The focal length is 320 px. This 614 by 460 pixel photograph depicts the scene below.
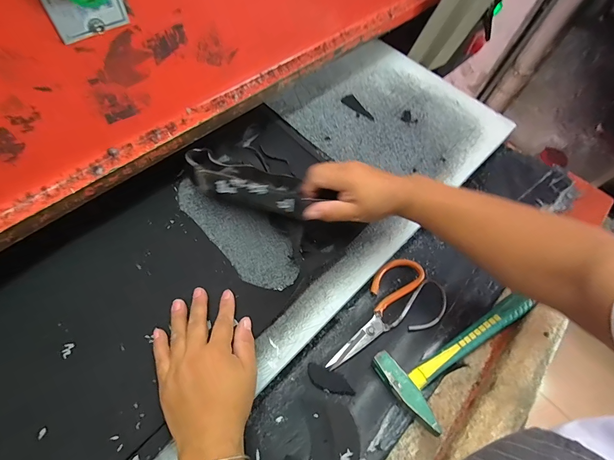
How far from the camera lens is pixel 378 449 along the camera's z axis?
348 mm

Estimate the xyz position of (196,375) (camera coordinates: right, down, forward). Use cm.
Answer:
(-10.9, 14.3, 30.9)

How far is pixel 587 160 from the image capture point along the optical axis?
1.69m

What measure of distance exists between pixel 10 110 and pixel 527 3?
1795 millimetres

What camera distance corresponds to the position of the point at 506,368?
38.2cm

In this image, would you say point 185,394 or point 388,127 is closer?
point 185,394

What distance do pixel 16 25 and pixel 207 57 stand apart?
7.21 inches

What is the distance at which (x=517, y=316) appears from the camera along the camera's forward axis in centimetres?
41.4

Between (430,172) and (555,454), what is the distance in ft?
1.38

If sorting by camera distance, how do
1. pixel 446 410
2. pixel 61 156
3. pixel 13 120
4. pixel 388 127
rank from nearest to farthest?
1. pixel 13 120
2. pixel 61 156
3. pixel 446 410
4. pixel 388 127

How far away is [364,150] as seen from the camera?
54.7 cm

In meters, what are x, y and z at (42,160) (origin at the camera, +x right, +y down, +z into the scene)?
(-0.273, -0.072, 0.325)

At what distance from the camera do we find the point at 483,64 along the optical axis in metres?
1.54

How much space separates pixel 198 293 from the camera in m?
0.38

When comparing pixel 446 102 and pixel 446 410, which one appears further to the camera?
pixel 446 102

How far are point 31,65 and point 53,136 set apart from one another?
0.07 metres

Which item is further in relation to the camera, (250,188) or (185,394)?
(250,188)

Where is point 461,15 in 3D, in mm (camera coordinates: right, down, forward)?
(336, -466, 686)

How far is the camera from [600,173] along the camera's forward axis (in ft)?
5.54

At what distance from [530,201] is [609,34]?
1.32 metres

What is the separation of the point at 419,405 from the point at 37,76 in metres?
0.49

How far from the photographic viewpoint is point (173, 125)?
405 mm

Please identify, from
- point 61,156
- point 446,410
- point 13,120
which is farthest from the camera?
point 446,410
